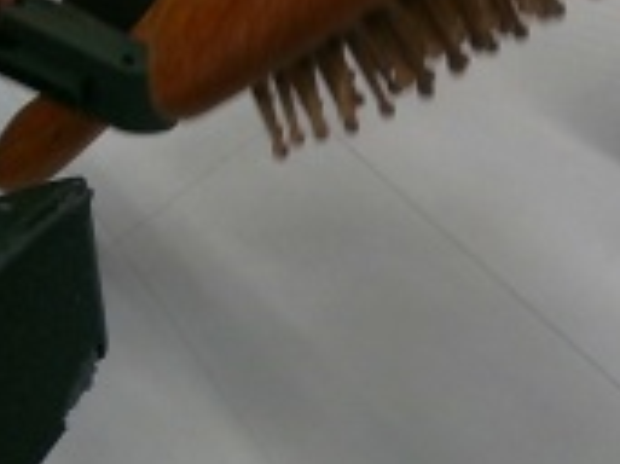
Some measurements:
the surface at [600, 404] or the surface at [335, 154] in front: the surface at [600, 404]
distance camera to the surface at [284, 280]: 288 millimeters
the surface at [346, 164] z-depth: 307 millimeters
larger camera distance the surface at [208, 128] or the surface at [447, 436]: the surface at [208, 128]
